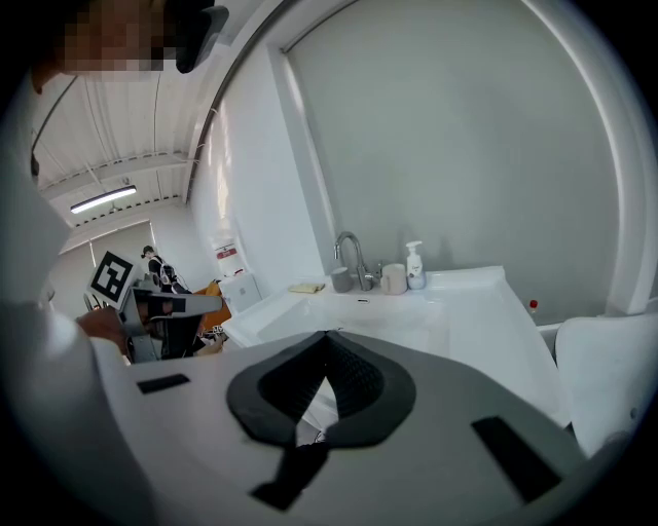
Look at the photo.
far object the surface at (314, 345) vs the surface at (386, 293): The surface at (386, 293).
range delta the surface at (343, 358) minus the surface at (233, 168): -105 cm.
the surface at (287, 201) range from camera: 84 cm.
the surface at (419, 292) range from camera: 49 cm.
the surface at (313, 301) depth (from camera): 75 cm.
